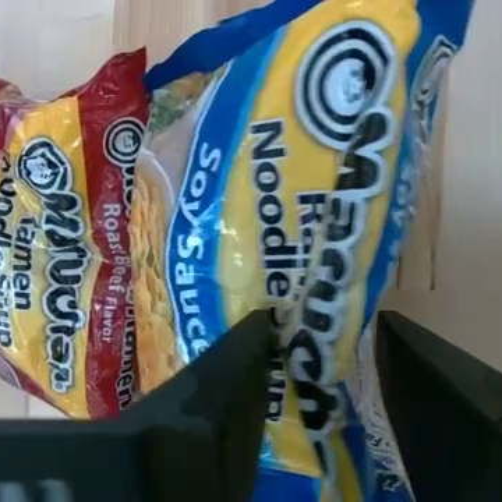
Q: Approach-axis distance from fingertips to the packet at [32, 159], please.
A: Roughly 45 millimetres ahead of the tips.
Q: you're the gripper. is the printed logo at [346, 71] less than 100 millimetres from your fingertips?
A: Yep
Q: Distance and direction, both horizontal and vertical, from the gripper's aim to the packet at [32, 159]?
A: 89 millimetres left and 34 millimetres up, then it's aligned.
